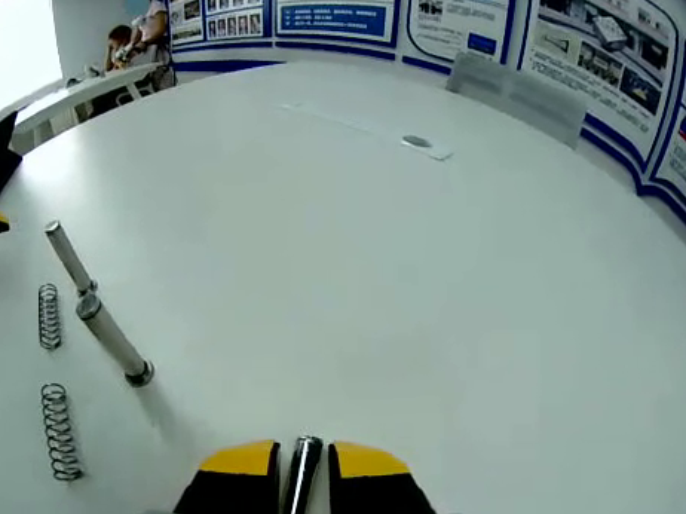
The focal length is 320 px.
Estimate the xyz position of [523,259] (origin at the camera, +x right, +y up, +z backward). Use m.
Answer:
(0.152, 0.003, -0.234)

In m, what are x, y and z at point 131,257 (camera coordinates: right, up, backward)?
(-0.150, 0.004, -0.188)

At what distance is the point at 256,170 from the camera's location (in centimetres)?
28.9

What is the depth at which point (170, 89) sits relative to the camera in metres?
0.637

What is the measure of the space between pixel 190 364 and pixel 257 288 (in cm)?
6.0

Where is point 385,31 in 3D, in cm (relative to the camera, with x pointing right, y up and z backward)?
(34.3, 158.3, -177.4)

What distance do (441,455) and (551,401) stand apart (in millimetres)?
82

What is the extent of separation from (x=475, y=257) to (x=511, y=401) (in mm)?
114

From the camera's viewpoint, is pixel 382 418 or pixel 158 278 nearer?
pixel 382 418

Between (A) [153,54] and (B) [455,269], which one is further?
(A) [153,54]

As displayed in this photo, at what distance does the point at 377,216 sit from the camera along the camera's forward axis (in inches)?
9.76

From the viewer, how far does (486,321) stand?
180mm

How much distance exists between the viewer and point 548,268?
0.232 metres

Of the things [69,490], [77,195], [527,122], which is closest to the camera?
[69,490]

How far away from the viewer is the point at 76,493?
0.235ft

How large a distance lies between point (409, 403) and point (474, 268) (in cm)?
11.9

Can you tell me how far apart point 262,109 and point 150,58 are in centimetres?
226.9

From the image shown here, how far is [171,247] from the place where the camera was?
199 millimetres

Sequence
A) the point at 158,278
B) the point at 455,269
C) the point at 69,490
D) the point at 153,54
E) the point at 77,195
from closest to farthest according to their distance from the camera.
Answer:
the point at 69,490, the point at 158,278, the point at 455,269, the point at 77,195, the point at 153,54

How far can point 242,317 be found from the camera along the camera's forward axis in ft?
0.535

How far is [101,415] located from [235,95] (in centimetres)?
59.2

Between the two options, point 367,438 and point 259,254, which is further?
point 259,254

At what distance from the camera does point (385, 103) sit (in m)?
0.547
